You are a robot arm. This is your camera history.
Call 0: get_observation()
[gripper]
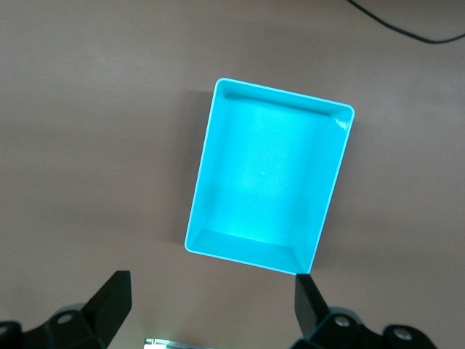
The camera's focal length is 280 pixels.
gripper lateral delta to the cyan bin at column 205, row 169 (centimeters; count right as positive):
-3.9
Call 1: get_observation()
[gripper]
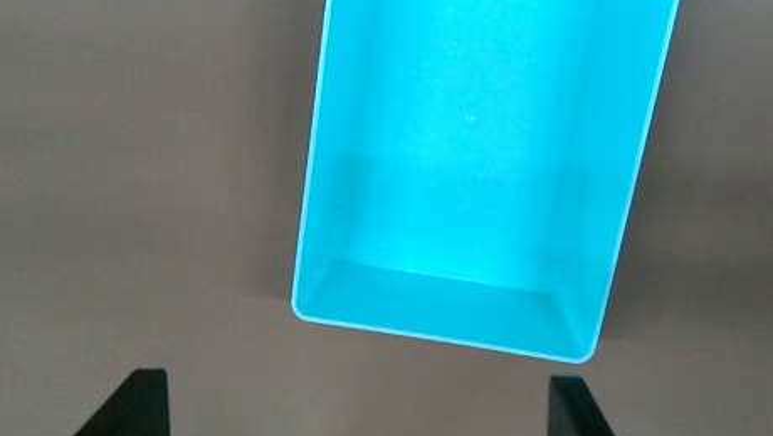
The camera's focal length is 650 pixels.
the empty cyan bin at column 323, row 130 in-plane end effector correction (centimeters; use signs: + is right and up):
[-5.0, +3.5]
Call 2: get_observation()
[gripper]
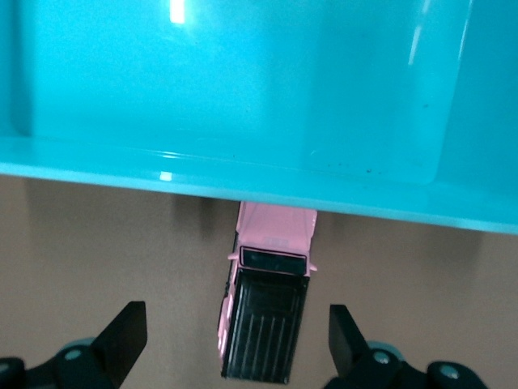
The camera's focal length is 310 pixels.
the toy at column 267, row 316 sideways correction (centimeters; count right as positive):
+1.5
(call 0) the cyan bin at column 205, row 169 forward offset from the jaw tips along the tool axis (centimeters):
38.0
